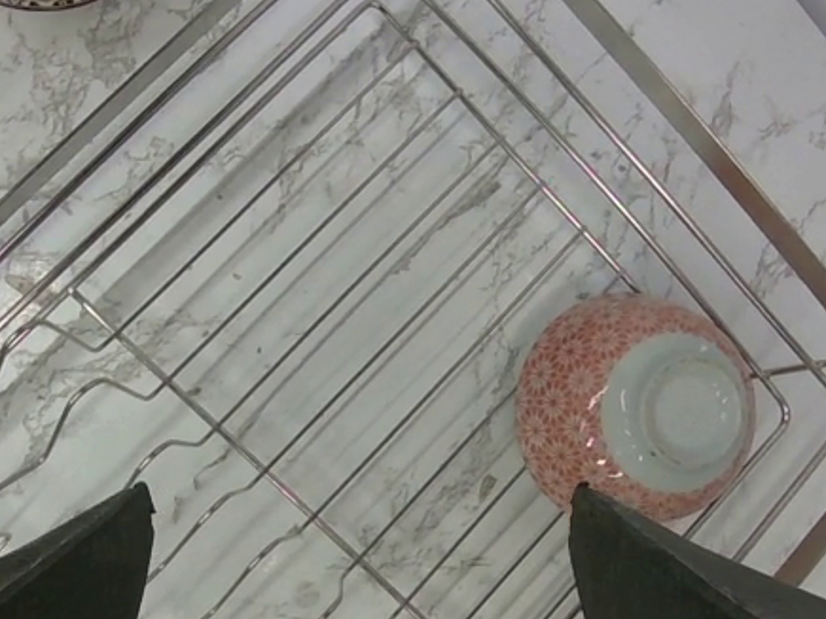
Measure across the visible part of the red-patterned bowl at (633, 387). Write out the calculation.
Physical span: about 10.1 cm
Edges: (518, 391), (753, 420)
Apparent span = sqrt((753 - 518)^2 + (420 - 391)^2) = 237 px
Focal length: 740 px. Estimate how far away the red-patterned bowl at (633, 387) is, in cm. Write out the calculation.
Depth = focal length * physical span / apparent span = 740 * 10.1 / 237 = 31.5 cm
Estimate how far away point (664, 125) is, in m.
0.397
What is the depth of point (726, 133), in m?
0.403
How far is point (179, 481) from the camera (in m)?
0.356
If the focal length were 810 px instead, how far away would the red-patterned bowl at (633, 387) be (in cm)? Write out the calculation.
Depth = focal length * physical span / apparent span = 810 * 10.1 / 237 = 34.5 cm
